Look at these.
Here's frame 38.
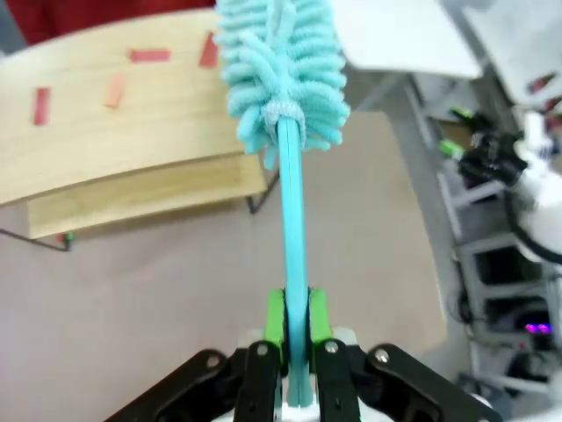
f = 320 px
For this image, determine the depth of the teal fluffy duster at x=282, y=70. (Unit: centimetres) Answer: 13.4
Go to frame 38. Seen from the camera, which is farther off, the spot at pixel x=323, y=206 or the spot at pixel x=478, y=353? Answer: spot at pixel x=478, y=353
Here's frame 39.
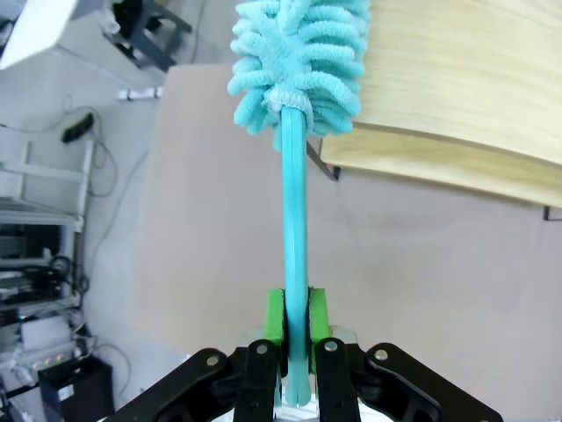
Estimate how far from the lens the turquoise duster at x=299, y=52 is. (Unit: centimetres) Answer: 12.9
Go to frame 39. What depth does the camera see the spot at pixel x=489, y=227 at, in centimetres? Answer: 46.6
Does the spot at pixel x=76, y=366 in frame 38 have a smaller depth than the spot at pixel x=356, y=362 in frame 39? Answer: No.
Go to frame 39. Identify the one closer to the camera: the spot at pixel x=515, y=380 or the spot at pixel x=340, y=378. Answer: spot at pixel x=340, y=378
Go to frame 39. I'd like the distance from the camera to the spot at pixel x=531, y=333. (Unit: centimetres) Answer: 43.2
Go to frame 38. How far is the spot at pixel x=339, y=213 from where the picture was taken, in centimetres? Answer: 69.1
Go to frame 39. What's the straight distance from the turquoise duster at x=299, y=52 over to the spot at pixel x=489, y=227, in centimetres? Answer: 48.7
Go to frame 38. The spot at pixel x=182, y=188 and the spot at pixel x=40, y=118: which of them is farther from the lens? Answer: spot at pixel x=182, y=188
